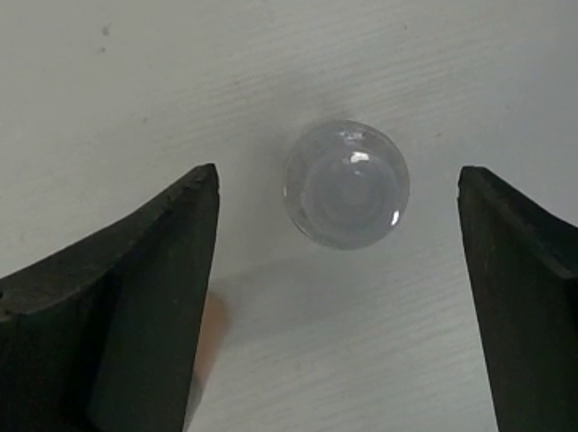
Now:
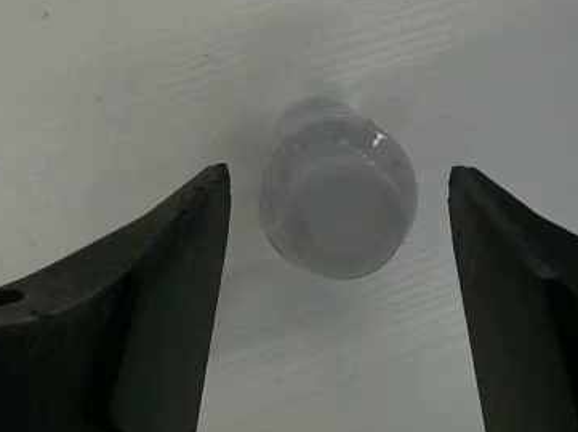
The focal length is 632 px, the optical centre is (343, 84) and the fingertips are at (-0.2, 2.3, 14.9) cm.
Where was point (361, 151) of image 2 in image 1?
[366, 150]
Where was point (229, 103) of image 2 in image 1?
[255, 122]
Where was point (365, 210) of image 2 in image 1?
[369, 191]
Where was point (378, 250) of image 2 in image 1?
[377, 223]
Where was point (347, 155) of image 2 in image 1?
[354, 149]
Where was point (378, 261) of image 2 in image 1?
[379, 232]
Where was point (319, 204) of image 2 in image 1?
[330, 187]
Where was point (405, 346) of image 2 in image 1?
[408, 337]
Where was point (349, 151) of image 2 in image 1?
[356, 150]
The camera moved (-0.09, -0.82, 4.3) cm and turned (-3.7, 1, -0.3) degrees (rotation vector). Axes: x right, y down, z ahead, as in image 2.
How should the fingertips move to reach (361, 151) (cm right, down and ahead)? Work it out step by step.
In image 1: (366, 150)
Lens distortion: small
Corrected for the turn = (366, 150) rotated by (3.7, -1, 0.3) degrees = (355, 109)
Disparity in y = 109 - 151 = -42 px
Pixels from centre = 109 - 84 = 25 px
Depth = (focal length * move down - pixels from centre * move ahead) / disparity = (632 * (-0.82) - 25 * 4.3) / (-42) = (-518.24 - 107.5) / (-42) = -625.74 / (-42) = 14.9 cm
Right of the camera = (x - centre x) * depth / focal length = (361 - 343) * 14.9 / 632 = 0.4 cm
Down from the camera = (y - centre y) * depth / focal length = (151 - 84) * 14.9 / 632 = 1.6 cm
From the fingertips = (right, down, depth) - fingertips = (0.4, 1.6, 14.9) - (-0.2, 2.3, 14.9) = (0.6, -0.7, 0.0) cm
Between the fingers? maybe
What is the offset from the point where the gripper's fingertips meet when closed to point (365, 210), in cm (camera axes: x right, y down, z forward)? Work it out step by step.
In image 1: (369, 191)
Lens distortion: small
Corrected for the turn = (369, 191) rotated by (3.7, -1, 0.3) degrees = (357, 149)
Disparity in y = 149 - 210 = -61 px
Pixels from centre = 149 - 84 = 65 px
Depth = (focal length * move down - pixels from centre * move ahead) / disparity = (632 * (-0.82) - 65 * 4.3) / (-61) = (-518.24 - 279.5) / (-61) = -797.74 / (-61) = 13.1 cm
Right of the camera = (x - centre x) * depth / focal length = (365 - 343) * 13.1 / 632 = 0.5 cm
Down from the camera = (y - centre y) * depth / focal length = (210 - 84) * 13.1 / 632 = 2.6 cm
From the fingertips = (right, down, depth) - fingertips = (0.5, 2.6, 13.1) - (-0.2, 2.3, 14.9) = (0.7, 0.3, -1.8) cm
Between the fingers? maybe
